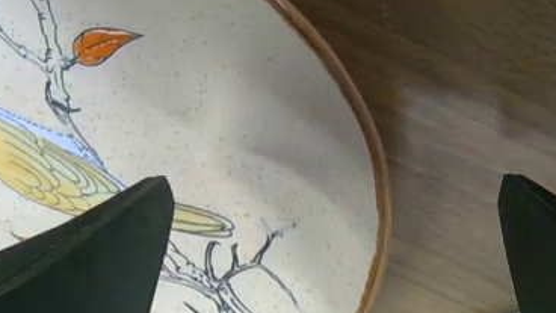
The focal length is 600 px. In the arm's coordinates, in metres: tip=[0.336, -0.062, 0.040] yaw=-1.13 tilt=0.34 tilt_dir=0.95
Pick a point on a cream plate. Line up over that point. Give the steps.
Cream plate: pixel (71, 47)
Where the gripper would land: (336, 176)
Error right in the picture ≈ -0.074 m
Error up in the picture ≈ 0.027 m
Picture right, in the arm's axes = (cos(yaw), sin(yaw)) = (cos(-1.13), sin(-1.13)) = (0.427, -0.904)
Picture up, in the arm's axes = (-sin(yaw), cos(yaw)) = (0.904, 0.427)
Move = error right × picture right + error up × picture up = -0.074 × (0.427, -0.904) + 0.027 × (0.904, 0.427) = (-0.007, 0.078) m
New position = tip + move = (0.336, -0.062) + (-0.007, 0.078) = (0.329, 0.016) m
Length of the move = √((-0.007)² + 0.078²) = 0.078 m
Lined up to begin with (within 0.02 m)? 0.078 ≥ 0.02, so no
